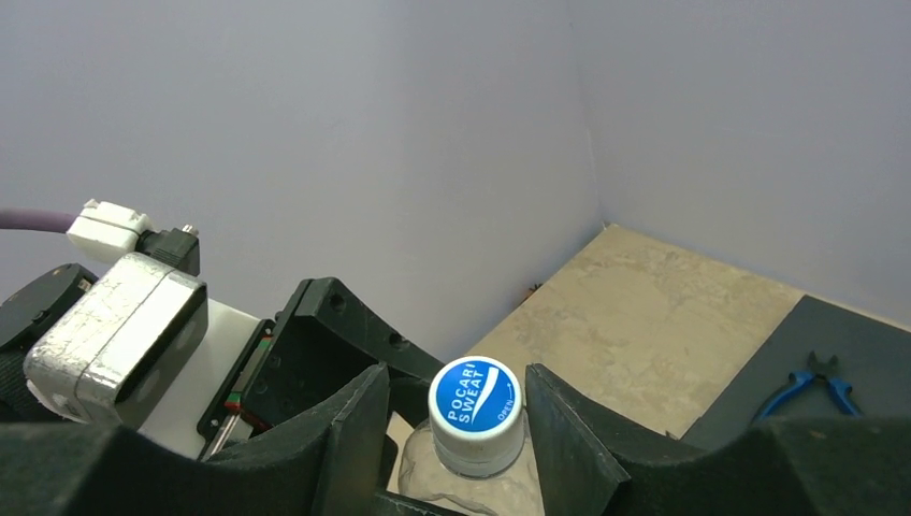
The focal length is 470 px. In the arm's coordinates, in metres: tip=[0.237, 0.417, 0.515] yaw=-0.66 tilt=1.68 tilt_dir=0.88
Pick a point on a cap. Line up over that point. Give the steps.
Cap: at (476, 391)
Where the gripper would land: (462, 390)
Offset right in the picture ≈ 0.004 m
Offset up in the picture ≈ -0.002 m
Picture right, in the arm's axes = (cos(yaw), sin(yaw)) = (cos(-0.66), sin(-0.66)) = (0.790, -0.613)
Picture up, in the arm's axes = (-sin(yaw), cos(yaw)) = (0.613, 0.790)
Move = offset right × picture right + offset up × picture up = 0.004 × (0.790, -0.613) + (-0.002) × (0.613, 0.790) = (0.002, -0.004) m
New position = tip + move = (0.237, 0.417) + (0.002, -0.004) = (0.239, 0.413) m
Length of the move = √(0.002² + (-0.004)²) = 0.004 m
Lined up before the move (within 0.02 m)? 0.004 < 0.02, so yes
